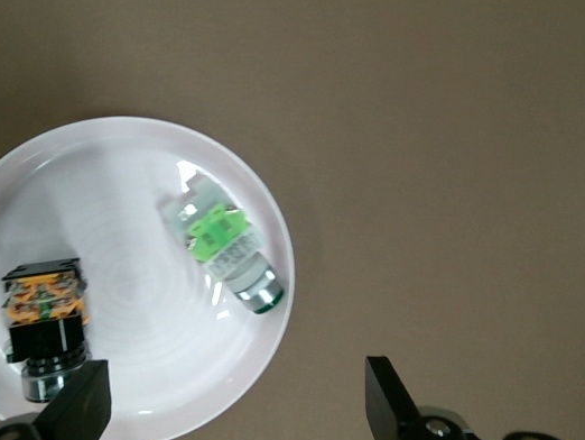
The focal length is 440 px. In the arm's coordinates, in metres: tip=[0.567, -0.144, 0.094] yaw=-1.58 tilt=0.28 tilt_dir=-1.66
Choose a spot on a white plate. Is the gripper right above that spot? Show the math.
White plate: pixel (80, 191)
Spot straight below the gripper: (199, 285)
Offset right in the picture ≈ -0.063 m
Offset up in the picture ≈ 0.058 m
Picture right, in the arm's axes = (cos(yaw), sin(yaw)) = (cos(-1.58), sin(-1.58)) = (-0.009, -1.000)
Picture up, in the arm's axes = (-sin(yaw), cos(yaw)) = (1.000, -0.009)
Move = offset right × picture right + offset up × picture up = -0.063 × (-0.009, -1.000) + 0.058 × (1.000, -0.009) = (0.059, 0.062) m
Goal = tip + move = (0.567, -0.144) + (0.059, 0.062) = (0.626, -0.082) m
Length of the move = √(0.059² + 0.062²) = 0.086 m
Lined up (within 0.02 m)? 0.086 ≥ 0.02, so no
